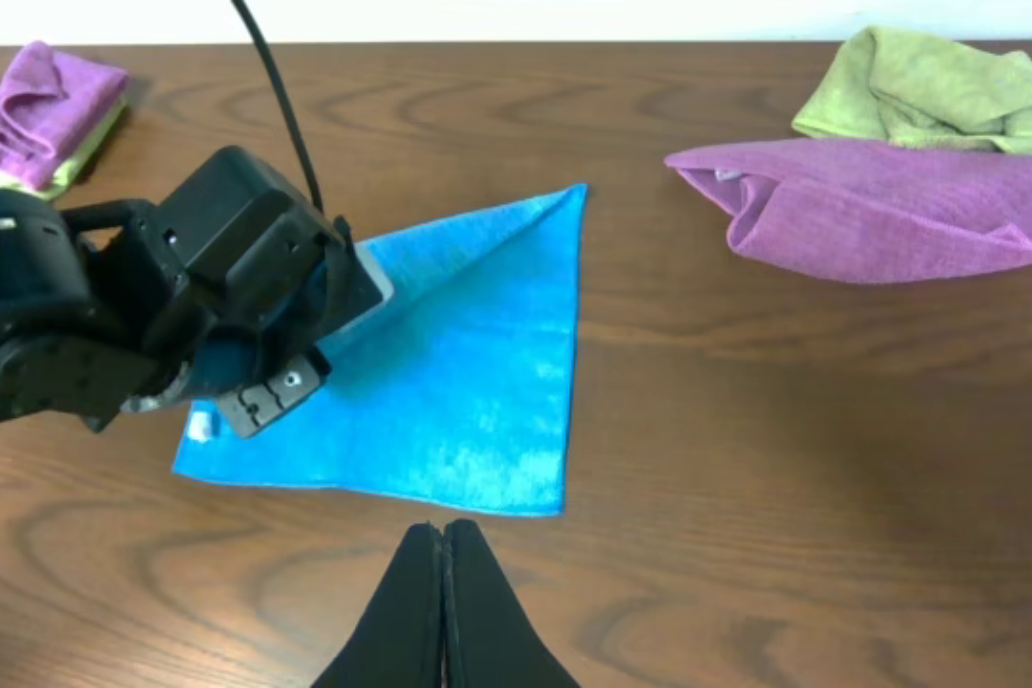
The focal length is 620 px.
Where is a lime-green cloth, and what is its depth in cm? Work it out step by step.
Pixel: (918, 92)
Opposite edges: (921, 146), (932, 38)
Size in the image = sqrt((932 - 921)^2 + (146 - 38)^2) = 109 px
Real size: about 8.4 cm
Depth = focal length * real size / size in the image = 620 * 8.4 / 109 = 47.8 cm
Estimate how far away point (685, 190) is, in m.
0.537
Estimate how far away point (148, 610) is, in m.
0.447
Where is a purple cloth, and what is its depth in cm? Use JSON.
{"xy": [857, 211], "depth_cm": 45.5}
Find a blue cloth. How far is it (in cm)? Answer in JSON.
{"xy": [436, 413], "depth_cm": 47.9}
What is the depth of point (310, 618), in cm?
42.8
